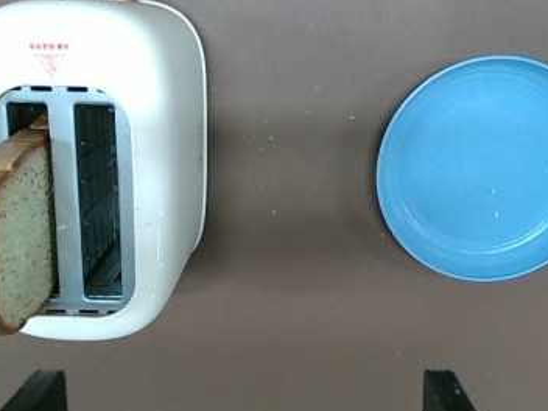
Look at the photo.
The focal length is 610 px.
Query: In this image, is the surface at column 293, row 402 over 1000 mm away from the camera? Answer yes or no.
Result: No
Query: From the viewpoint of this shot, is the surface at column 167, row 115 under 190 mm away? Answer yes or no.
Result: No
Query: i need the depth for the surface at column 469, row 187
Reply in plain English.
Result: The distance between the camera and the surface at column 469, row 187 comes out to 531 mm.
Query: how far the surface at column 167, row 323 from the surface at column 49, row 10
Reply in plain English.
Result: Taking depth into account, the surface at column 167, row 323 and the surface at column 49, row 10 are 330 mm apart.
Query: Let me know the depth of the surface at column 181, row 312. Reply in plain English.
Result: The z-distance from the camera to the surface at column 181, row 312 is 583 mm.
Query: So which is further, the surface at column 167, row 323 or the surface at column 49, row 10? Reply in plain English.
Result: Given the surface at column 167, row 323 and the surface at column 49, row 10, the farther one from the lens is the surface at column 167, row 323.
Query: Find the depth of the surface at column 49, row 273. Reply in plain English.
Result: Seen from the camera, the surface at column 49, row 273 lies at a depth of 394 mm.
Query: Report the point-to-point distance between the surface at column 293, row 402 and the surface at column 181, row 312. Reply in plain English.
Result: From the surface at column 293, row 402 to the surface at column 181, row 312 it is 144 mm.
